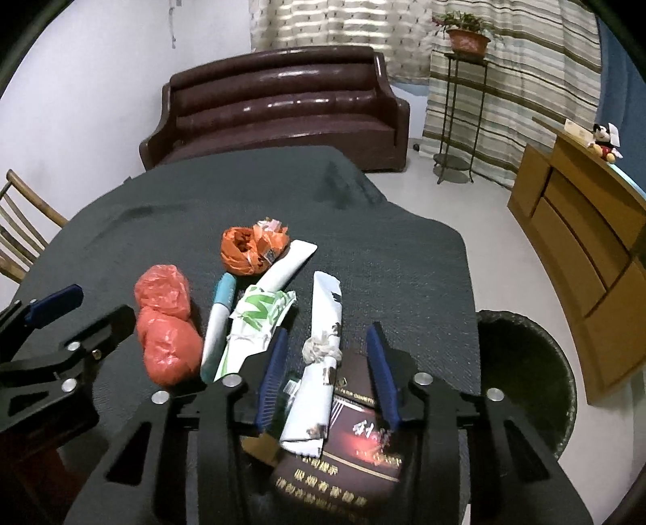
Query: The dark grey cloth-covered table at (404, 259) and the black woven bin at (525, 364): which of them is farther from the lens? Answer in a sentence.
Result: The black woven bin is the more distant one.
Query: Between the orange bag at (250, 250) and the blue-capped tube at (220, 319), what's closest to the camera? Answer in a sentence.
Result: Pretty sure it's the blue-capped tube.
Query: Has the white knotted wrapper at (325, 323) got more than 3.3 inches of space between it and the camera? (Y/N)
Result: Y
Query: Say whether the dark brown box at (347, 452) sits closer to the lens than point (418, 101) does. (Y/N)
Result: Y
